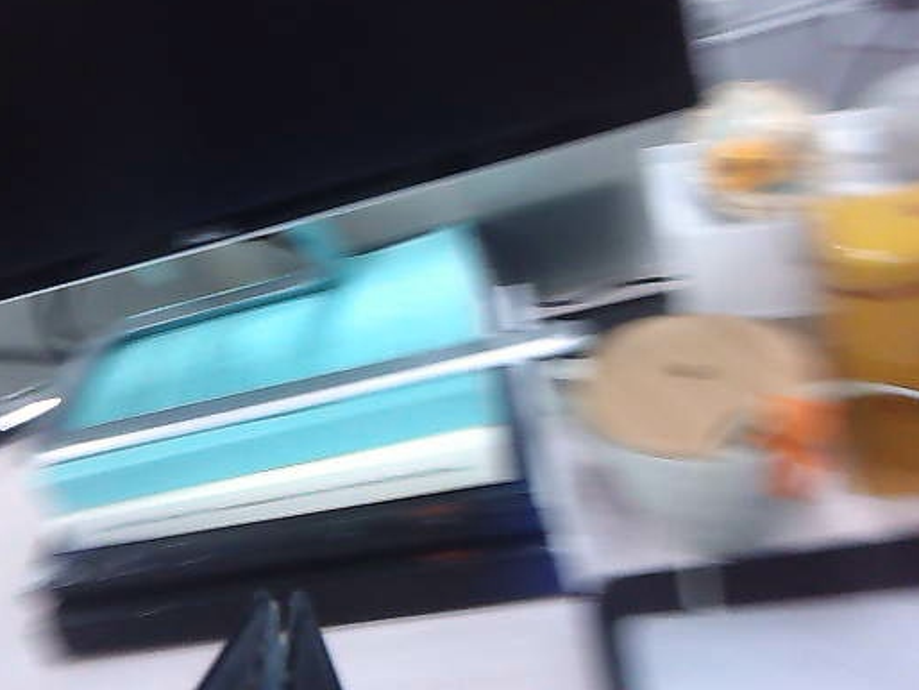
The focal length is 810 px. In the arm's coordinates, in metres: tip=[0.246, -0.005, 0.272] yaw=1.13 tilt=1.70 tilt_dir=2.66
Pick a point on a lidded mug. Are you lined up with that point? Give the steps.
Lidded mug: at (685, 401)
Where the gripper would land if lowered straight down: below the picture
Error right in the picture ≈ 0.104 m
Error up in the picture ≈ 0.246 m
Picture right, in the arm's axes = (cos(yaw), sin(yaw)) = (cos(1.13), sin(1.13)) = (0.427, 0.904)
Picture up, in the arm's axes = (-sin(yaw), cos(yaw)) = (-0.904, 0.427)
Move = error right * picture right + error up * picture up = 0.104 * (0.427, 0.904) + 0.246 * (-0.904, 0.427) = (-0.178, 0.199) m
Target = tip + move = (0.246, -0.005) + (-0.178, 0.199) = (0.068, 0.194) m
Length of the move = sqrt((-0.178)^2 + 0.199^2) = 0.267 m
Lined up (within 0.02 m)? 0.267 >= 0.02, so no
